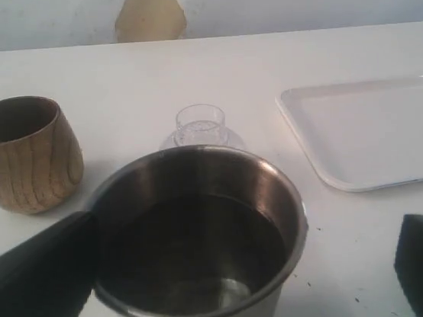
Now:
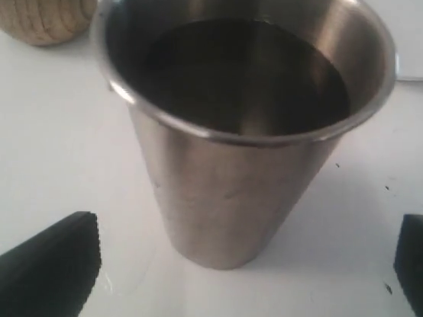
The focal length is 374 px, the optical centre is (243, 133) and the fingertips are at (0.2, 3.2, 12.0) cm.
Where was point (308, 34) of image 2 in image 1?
[247, 197]
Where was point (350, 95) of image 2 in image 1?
[284, 242]
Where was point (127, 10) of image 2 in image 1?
[99, 211]
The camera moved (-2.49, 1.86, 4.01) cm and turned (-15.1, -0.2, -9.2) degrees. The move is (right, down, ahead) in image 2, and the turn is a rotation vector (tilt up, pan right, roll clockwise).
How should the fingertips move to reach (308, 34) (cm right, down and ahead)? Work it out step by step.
Same point in image 1: (247, 197)
Lens distortion: small
Without the rotation = (247, 197) rotated by (15.1, 0.2, 9.2) degrees = (246, 98)
Parallax in y = 98 − 34 = 64 px
Pixels from centre = 98 − 133 = -35 px
Depth = (focal length × move down − pixels from centre × move ahead) ÷ parallax = (374 × 1.86 − (-35) × 4.01) ÷ 64 = (695.64 − (-140.35)) ÷ 64 = 835.99 ÷ 64 = 13.1 cm
Right of the camera = (x − centre x) × depth ÷ focal length = (308 − 243) × 13.1 ÷ 374 = 2.3 cm
Down from the camera = (y − centre y) × depth ÷ focal length = (34 − 133) × 13.1 ÷ 374 = -3.5 cm
Offset = (right, down, depth) − fingertips = (2.3, -3.5, 13.1) − (0.2, 3.2, 12.0) = (2.1, -6.7, 1.1) cm
Between the fingers? no
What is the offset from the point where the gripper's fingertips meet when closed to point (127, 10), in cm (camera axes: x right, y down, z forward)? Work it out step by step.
Same point in image 1: (99, 211)
Lens distortion: small
Without the rotation = (99, 211) rotated by (15.1, 0.2, 9.2) degrees = (100, 88)
Parallax in y = 88 − 10 = 78 px
Pixels from centre = 88 − 133 = -45 px
Depth = (focal length × move down − pixels from centre × move ahead) ÷ parallax = (374 × 1.86 − (-45) × 4.01) ÷ 78 = (695.64 − (-180.45)) ÷ 78 = 876.09 ÷ 78 = 11.2 cm
Right of the camera = (x − centre x) × depth ÷ focal length = (127 − 243) × 11.2 ÷ 374 = -3.5 cm
Down from the camera = (y − centre y) × depth ÷ focal length = (10 − 133) × 11.2 ÷ 374 = -3.7 cm
Offset = (right, down, depth) − fingertips = (-3.5, -3.7, 11.2) − (0.2, 3.2, 12.0) = (-3.7, -6.9, -0.8) cm
Between the fingers? no
